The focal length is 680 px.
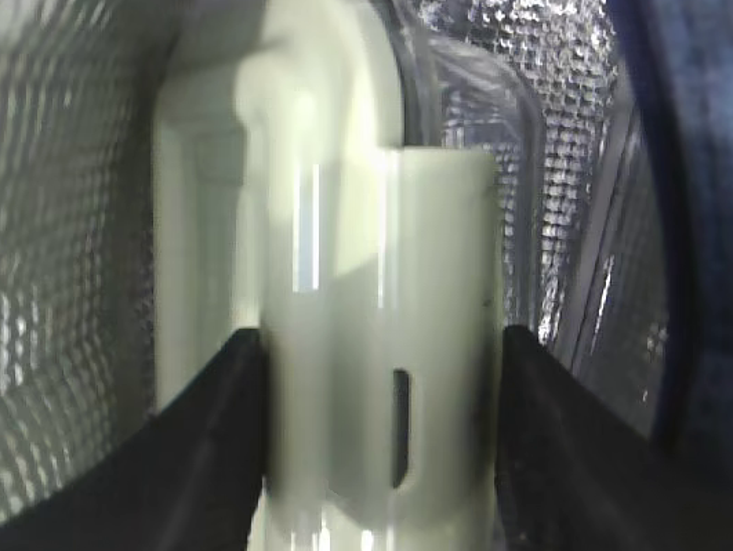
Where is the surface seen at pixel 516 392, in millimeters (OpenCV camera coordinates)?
(22, 17, 102)

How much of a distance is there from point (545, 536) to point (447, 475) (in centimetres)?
1.5

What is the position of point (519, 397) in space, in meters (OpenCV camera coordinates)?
(0.022, 0.018, 0.100)

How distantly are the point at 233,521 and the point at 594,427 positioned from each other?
5.0 centimetres

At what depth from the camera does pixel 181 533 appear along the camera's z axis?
73mm

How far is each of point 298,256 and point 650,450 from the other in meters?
0.053

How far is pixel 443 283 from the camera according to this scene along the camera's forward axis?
0.094 metres

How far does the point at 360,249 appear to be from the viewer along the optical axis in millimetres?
95

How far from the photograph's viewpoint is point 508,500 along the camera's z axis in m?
0.112

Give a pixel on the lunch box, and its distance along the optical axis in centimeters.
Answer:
(356,336), 9.7 centimeters

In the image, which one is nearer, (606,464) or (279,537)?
(606,464)

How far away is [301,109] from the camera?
9.7 centimetres

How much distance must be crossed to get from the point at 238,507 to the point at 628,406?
23.1 centimetres

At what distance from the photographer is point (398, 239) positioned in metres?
0.093

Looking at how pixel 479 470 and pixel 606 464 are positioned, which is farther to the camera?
pixel 479 470

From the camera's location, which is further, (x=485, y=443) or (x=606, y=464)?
(x=485, y=443)

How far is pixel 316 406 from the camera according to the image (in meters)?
0.102

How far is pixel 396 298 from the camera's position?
9.4 cm
